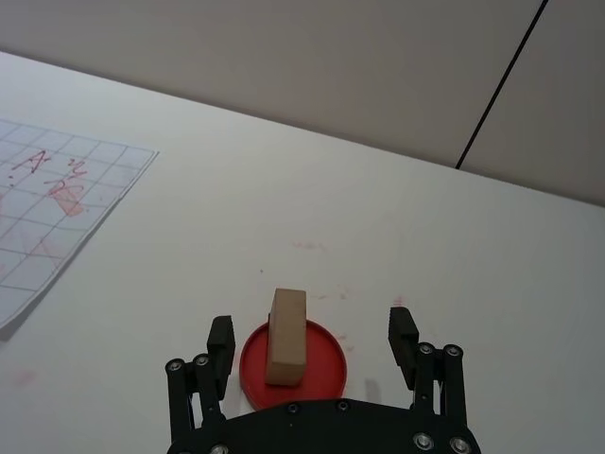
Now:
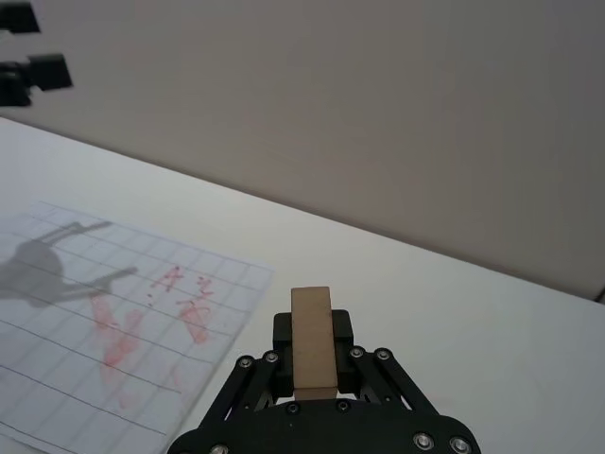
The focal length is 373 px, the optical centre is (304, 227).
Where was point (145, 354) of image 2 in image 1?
[8, 228]
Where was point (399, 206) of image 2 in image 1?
[283, 92]
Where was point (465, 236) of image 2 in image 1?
[347, 119]
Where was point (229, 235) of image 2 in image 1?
[104, 121]
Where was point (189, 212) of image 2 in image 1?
[57, 101]
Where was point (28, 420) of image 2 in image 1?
out of view
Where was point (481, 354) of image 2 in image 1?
[352, 209]
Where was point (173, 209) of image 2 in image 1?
[36, 98]
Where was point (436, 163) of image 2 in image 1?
[313, 41]
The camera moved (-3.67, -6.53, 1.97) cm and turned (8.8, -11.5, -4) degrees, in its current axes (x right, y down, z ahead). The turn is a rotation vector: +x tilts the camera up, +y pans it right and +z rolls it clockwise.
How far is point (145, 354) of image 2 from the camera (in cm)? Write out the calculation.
In image 1: (8, 228)
Lens distortion: small
Corrected for the turn = (8, 228) rotated by (-8.8, 11.5, 4) degrees = (112, 266)
Disparity in y = 266 − 354 = -88 px
Pixels from centre = 266 − 227 = 39 px
Depth = (focal length × move down − pixels from centre × move ahead) ÷ disparity = (373 × (-6.53) − 39 × 1.97) ÷ (-88) = (-2435.69 − 76.83) ÷ (-88) = -2512.52 ÷ (-88) = 28.6 cm
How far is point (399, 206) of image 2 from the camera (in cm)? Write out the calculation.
In image 1: (283, 92)
Lens distortion: small
Corrected for the turn = (283, 92) rotated by (-8.8, 11.5, 4) degrees = (365, 154)
Disparity in y = 154 − 206 = -52 px
Pixels from centre = 154 − 227 = -73 px
Depth = (focal length × move down − pixels from centre × move ahead) ÷ disparity = (373 × (-6.53) − (-73) × 1.97) ÷ (-52) = (-2435.69 − (-143.81)) ÷ (-52) = -2291.88 ÷ (-52) = 44.1 cm
